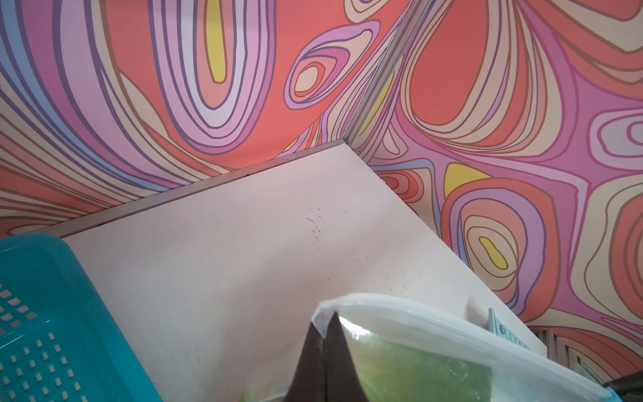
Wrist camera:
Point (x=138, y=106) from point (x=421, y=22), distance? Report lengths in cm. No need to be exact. 61 cm
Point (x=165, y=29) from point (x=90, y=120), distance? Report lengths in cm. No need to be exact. 14 cm
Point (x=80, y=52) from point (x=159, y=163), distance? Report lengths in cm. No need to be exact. 17 cm
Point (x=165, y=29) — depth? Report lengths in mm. 272 mm
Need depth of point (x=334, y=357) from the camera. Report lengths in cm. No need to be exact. 7 cm
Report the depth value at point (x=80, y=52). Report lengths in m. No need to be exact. 0.24 m
